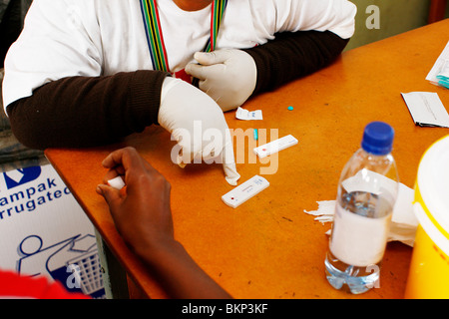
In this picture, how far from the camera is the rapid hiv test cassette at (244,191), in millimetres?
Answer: 822mm
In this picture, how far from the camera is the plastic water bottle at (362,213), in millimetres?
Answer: 682mm
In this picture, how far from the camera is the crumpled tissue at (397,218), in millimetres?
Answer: 733mm
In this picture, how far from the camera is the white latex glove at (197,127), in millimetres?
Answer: 824mm
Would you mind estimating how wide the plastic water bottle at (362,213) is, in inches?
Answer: 2.4in
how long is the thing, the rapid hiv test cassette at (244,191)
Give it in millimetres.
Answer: 64mm
